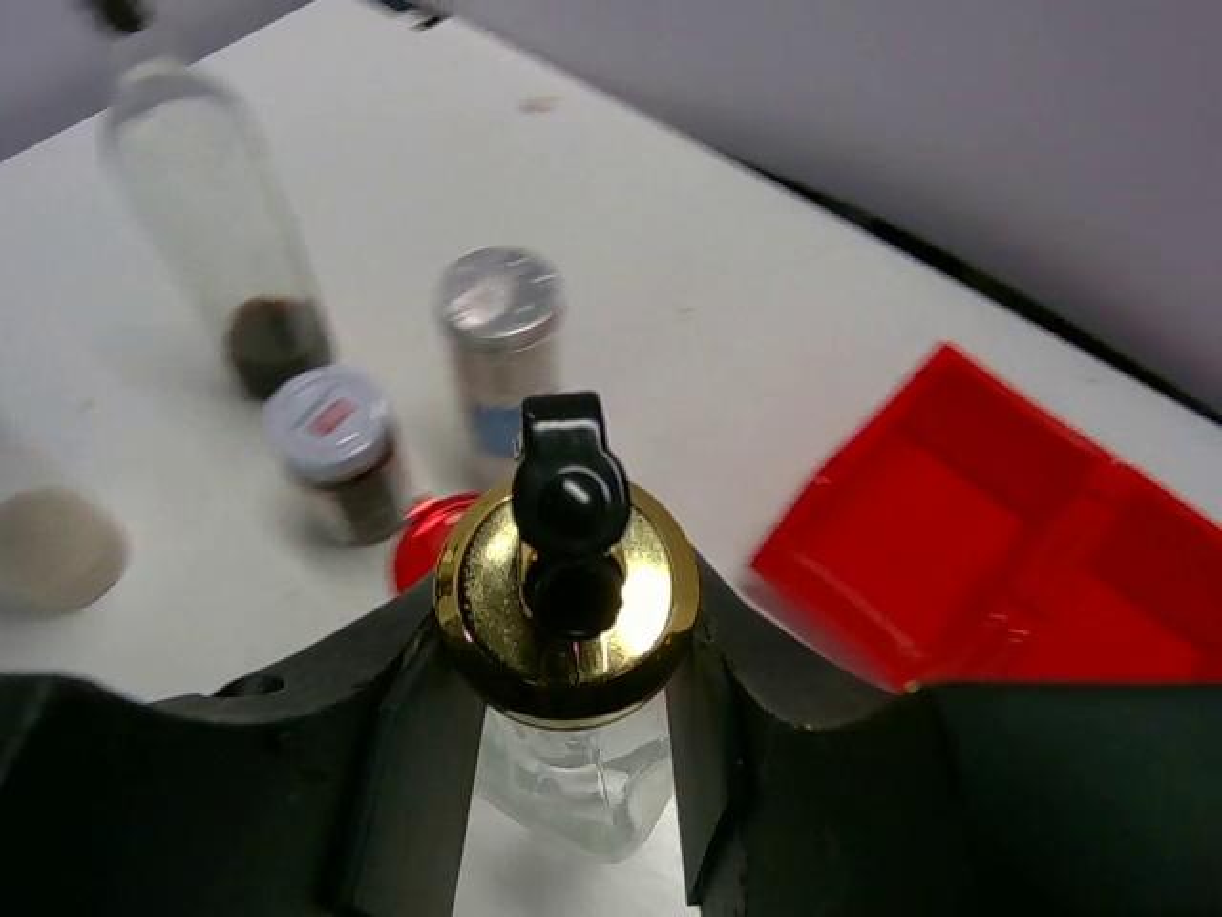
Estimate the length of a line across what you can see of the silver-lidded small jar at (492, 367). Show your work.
True size: about 5.3 cm
Edges: (455, 375), (556, 354)
Apparent size = sqrt((556 - 455)^2 + (375 - 354)^2) = 103 px
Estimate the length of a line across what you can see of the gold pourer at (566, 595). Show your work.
True size: about 3.8 cm
Edges: (499, 487), (636, 705)
Apparent size = sqrt((636 - 499)^2 + (705 - 487)^2) = 257 px
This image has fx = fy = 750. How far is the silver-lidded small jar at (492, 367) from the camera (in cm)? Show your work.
Distance = focal length * true size / apparent size = 750 * 5.3 / 103 = 38.6 cm
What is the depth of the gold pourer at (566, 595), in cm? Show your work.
Distance = focal length * true size / apparent size = 750 * 3.8 / 257 = 11.1 cm
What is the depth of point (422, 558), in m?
0.294
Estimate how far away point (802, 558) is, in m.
0.411
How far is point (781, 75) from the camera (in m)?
0.601
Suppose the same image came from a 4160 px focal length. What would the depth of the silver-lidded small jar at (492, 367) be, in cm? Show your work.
Distance = focal length * true size / apparent size = 4160 * 5.3 / 103 = 214.1 cm
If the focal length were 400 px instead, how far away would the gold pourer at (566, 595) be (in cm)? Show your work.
Distance = focal length * true size / apparent size = 400 * 3.8 / 257 = 5.9 cm
